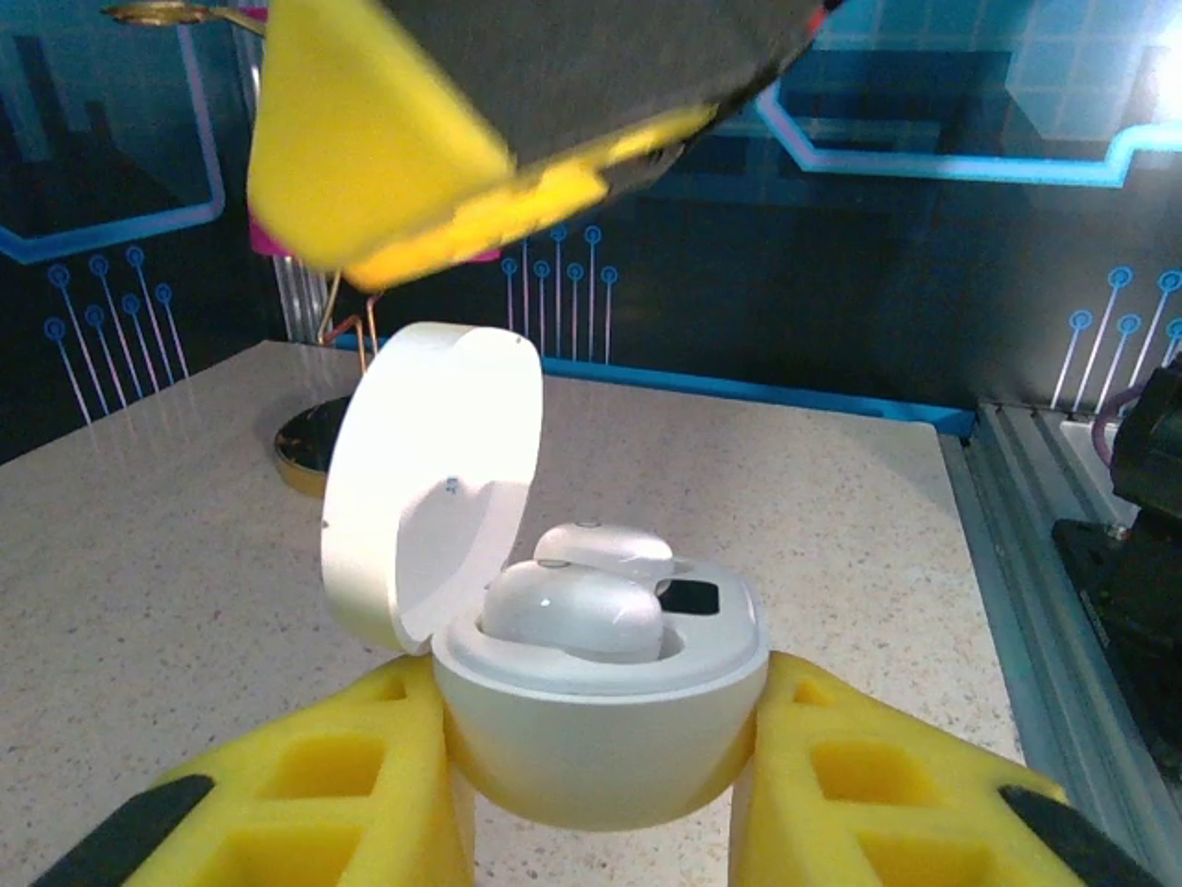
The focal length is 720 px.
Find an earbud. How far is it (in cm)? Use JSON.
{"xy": [584, 610], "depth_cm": 7.5}
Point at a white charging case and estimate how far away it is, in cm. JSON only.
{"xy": [577, 743], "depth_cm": 6.8}
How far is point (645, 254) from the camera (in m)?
0.707
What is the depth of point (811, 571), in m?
0.442
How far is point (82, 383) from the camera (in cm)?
60.8
